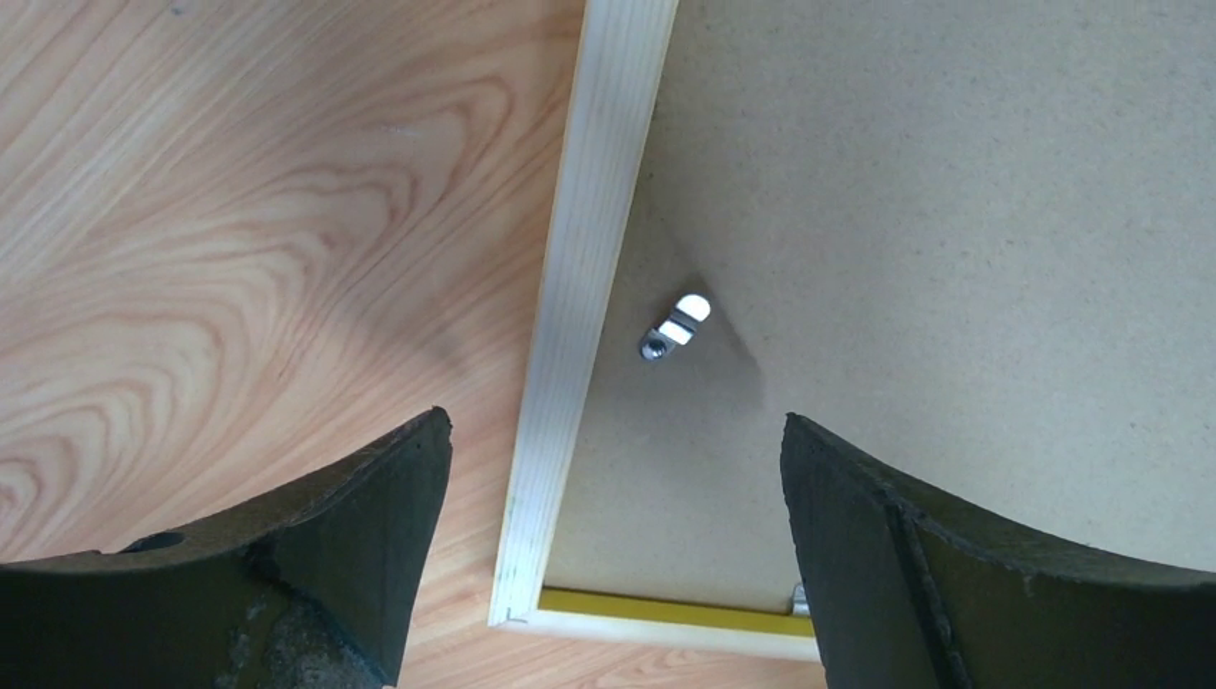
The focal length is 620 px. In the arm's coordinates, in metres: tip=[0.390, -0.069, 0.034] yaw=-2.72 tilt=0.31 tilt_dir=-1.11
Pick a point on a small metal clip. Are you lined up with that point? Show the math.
Small metal clip: at (673, 333)
Spot straight below the gripper: (615, 370)
Error right in the picture ~ 0.015 m
Error up in the picture ~ 0.014 m
Picture right, in the arm's axes = (cos(yaw), sin(yaw)) = (cos(-2.72), sin(-2.72)) = (-0.912, -0.409)
Picture up, in the arm's axes = (-sin(yaw), cos(yaw)) = (0.409, -0.912)
Move = error right * picture right + error up * picture up = 0.015 * (-0.912, -0.409) + 0.014 * (0.409, -0.912) = (-0.008, -0.019) m
Goal = tip + move = (0.390, -0.069) + (-0.008, -0.019) = (0.382, -0.088) m
Distance to move = sqrt((-0.008)**2 + (-0.019)**2) = 0.021 m
Lined up (within 0.02 m)? 0.021 >= 0.02, so no
